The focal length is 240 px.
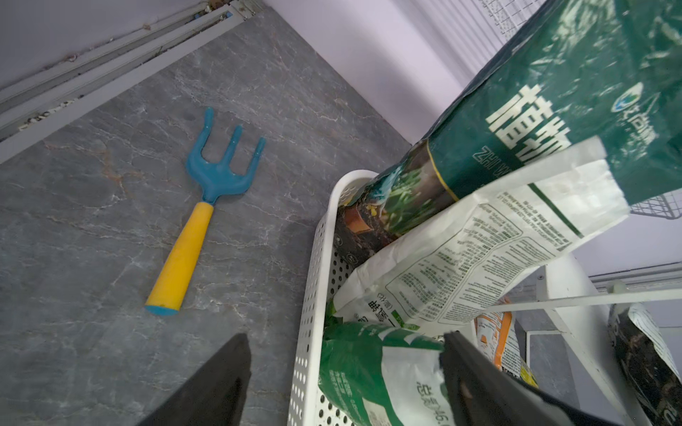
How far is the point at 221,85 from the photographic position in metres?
0.335

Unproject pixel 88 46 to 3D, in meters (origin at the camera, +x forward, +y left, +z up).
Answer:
(0.292, 0.311, 0.186)

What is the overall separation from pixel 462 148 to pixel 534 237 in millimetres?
117

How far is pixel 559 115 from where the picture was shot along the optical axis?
161 millimetres

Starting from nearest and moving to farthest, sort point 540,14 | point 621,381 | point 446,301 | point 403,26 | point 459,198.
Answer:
point 540,14
point 459,198
point 446,301
point 621,381
point 403,26

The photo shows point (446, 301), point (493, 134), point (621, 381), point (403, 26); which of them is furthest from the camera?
point (403, 26)

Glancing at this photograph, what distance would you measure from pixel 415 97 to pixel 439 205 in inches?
15.19

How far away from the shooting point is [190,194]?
26.3 centimetres

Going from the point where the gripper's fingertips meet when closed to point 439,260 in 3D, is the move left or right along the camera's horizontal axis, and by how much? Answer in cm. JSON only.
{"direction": "right", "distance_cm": 8.3}

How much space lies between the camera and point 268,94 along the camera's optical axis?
380 mm

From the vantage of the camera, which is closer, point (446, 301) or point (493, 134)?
point (493, 134)

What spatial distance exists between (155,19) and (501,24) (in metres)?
0.555

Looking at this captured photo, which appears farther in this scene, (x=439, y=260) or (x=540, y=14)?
(x=439, y=260)

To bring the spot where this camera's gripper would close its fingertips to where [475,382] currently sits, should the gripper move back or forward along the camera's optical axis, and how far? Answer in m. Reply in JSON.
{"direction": "back", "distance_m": 0.023}

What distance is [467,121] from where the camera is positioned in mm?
170

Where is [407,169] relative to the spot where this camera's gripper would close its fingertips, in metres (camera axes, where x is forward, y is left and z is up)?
(0.118, -0.056, 0.084)

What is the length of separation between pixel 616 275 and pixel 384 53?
0.807m

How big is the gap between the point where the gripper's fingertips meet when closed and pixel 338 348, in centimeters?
12.5

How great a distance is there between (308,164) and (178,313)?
0.240 metres

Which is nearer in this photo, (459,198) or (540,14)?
(540,14)

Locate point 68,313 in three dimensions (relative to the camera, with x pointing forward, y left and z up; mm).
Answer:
(184, 213, -75)

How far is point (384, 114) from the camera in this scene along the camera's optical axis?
0.557 meters

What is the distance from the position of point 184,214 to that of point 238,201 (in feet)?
0.188

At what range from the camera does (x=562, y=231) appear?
8.53 inches

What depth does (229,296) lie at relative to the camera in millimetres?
251

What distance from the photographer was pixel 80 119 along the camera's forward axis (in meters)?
0.231

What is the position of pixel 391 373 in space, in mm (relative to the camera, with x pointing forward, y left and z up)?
(153, -31, -98)
